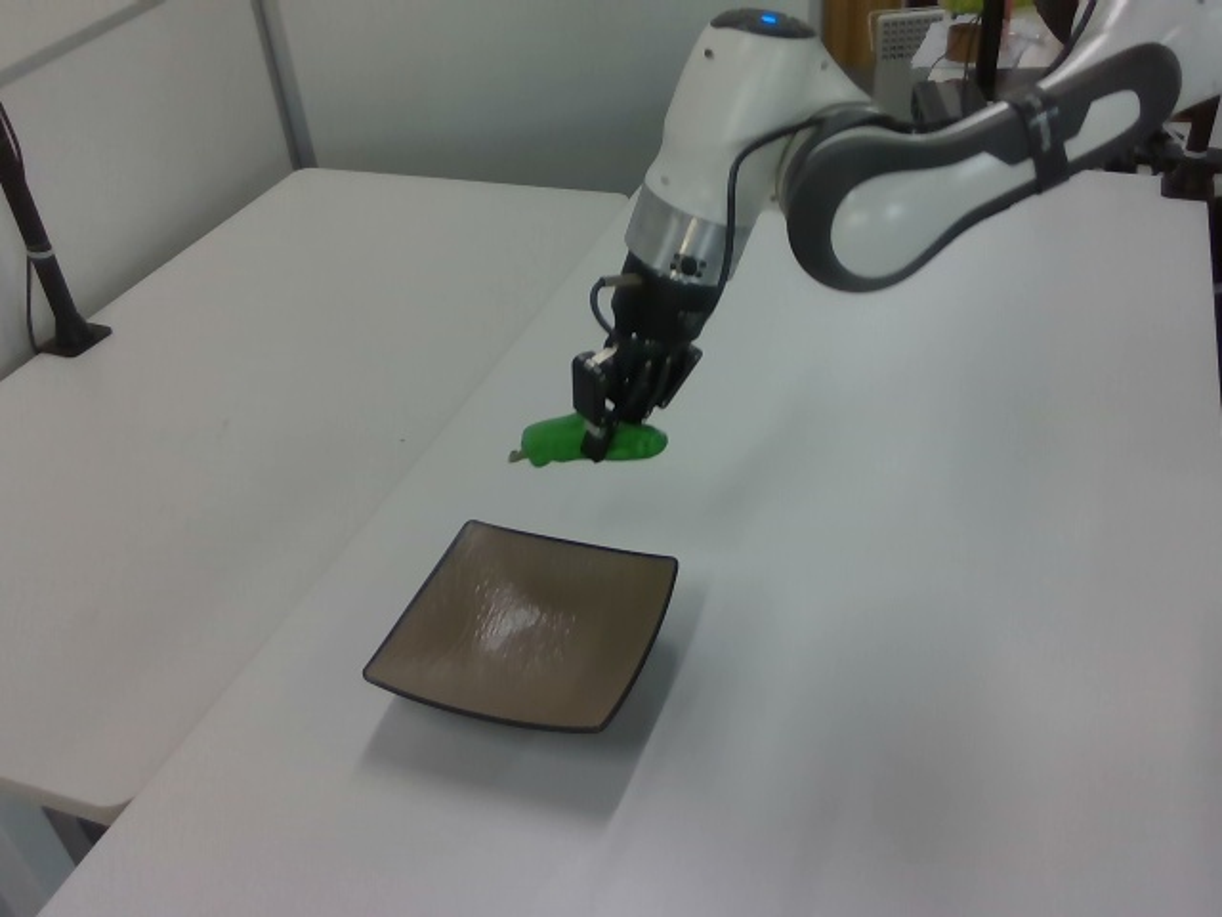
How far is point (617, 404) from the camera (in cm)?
91.8
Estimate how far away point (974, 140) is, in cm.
72.6
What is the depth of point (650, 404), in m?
0.95
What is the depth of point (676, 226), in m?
0.82
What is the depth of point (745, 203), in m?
0.82
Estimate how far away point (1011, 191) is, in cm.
74.4
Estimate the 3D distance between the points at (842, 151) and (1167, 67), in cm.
20.6
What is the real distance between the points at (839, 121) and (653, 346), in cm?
22.2
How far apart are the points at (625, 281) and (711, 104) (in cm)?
15.2
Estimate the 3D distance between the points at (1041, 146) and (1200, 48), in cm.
12.5
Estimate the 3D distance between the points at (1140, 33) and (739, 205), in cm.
27.2
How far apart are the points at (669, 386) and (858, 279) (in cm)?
23.9
